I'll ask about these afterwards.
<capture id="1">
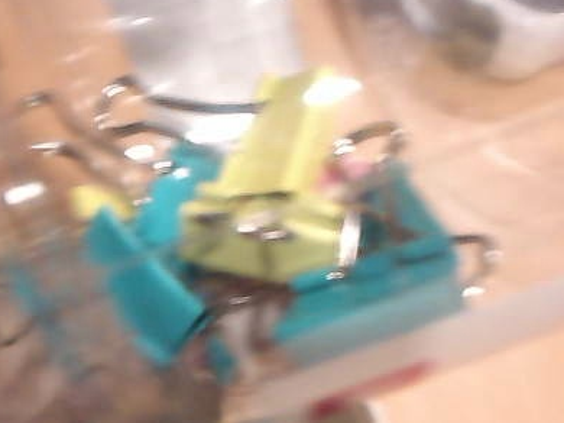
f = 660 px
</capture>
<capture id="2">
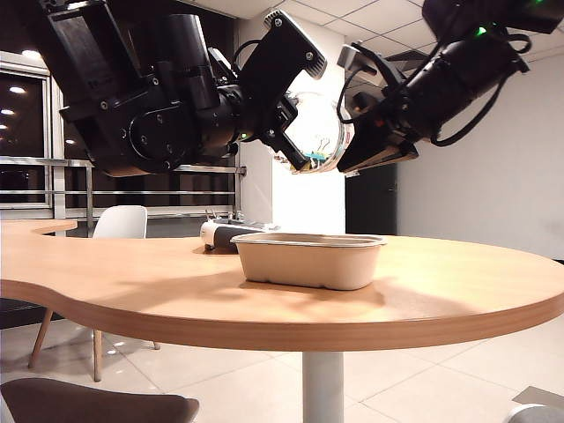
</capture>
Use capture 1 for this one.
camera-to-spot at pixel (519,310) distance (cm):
27
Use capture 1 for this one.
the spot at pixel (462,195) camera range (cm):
31
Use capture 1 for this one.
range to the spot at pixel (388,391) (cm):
24
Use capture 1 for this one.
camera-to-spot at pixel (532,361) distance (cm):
26
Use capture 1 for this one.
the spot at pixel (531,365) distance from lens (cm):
26
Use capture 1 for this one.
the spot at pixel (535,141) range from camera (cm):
32
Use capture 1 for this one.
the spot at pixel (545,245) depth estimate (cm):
29
